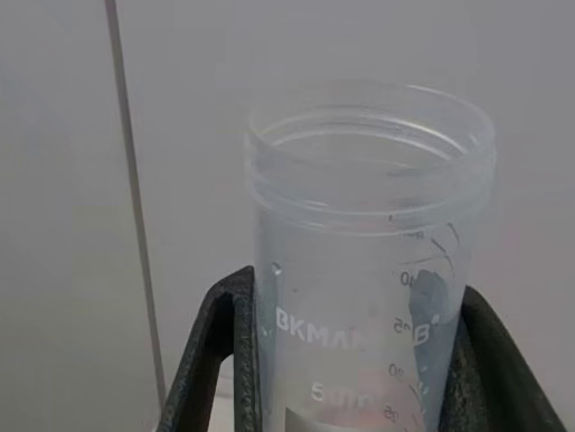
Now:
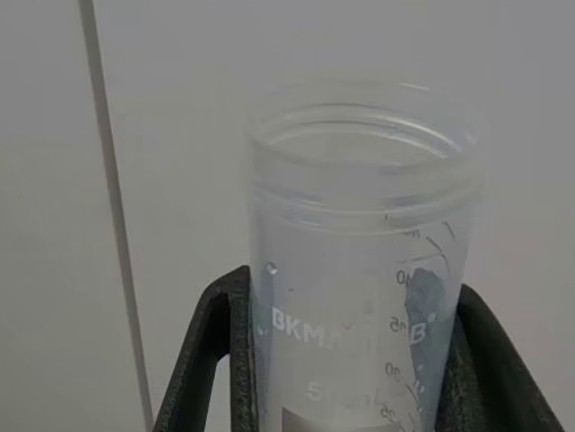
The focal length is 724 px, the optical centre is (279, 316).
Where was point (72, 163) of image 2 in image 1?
[97, 129]
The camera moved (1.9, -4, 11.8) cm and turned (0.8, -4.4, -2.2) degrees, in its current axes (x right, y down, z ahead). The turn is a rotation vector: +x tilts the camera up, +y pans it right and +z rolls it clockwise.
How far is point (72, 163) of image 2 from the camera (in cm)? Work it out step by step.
Match in image 1: (97, 129)
Lens distortion: small
Corrected for the turn = (97, 129) rotated by (-0.8, 4.4, 2.2) degrees = (163, 137)
Parallax in x = 163 − 72 = 91 px
Pixels from centre = 163 − 279 = -116 px
Depth = (focal length × move right − pixels from centre × move ahead) / parallax = (724 × 1.9 − (-116) × 11.8) / 91 = (1375.6 − (-1368.8)) / 91 = 2744.4 / 91 = 30.2 cm
